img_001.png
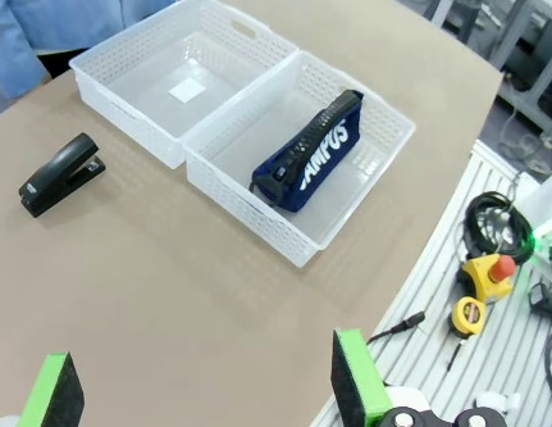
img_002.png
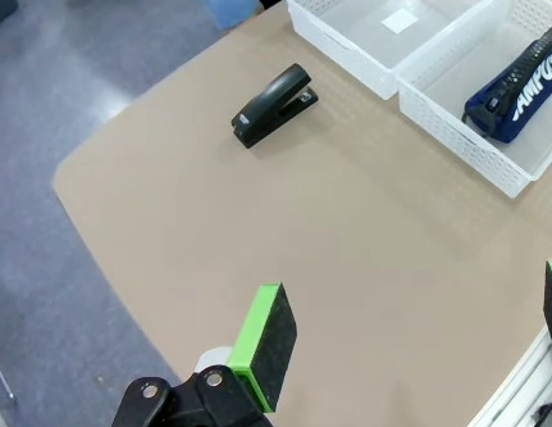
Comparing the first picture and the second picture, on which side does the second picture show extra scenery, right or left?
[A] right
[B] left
[B]
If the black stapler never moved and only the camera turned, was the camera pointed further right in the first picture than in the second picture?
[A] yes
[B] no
[A]
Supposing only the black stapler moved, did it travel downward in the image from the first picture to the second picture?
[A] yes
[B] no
[B]
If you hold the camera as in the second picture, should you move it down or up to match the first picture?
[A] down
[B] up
[B]
